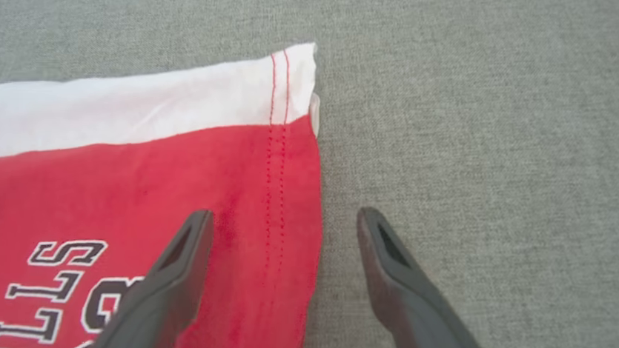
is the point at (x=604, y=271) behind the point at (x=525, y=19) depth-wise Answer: no
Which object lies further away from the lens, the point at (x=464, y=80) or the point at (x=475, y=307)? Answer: The point at (x=464, y=80) is more distant.
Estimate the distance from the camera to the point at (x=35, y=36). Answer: Approximately 0.199 m.
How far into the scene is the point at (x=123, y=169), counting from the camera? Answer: 0.138 m from the camera.
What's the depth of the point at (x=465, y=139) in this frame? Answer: 0.138 m from the camera.
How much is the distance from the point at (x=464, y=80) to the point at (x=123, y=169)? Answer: It comes to 0.139 m.
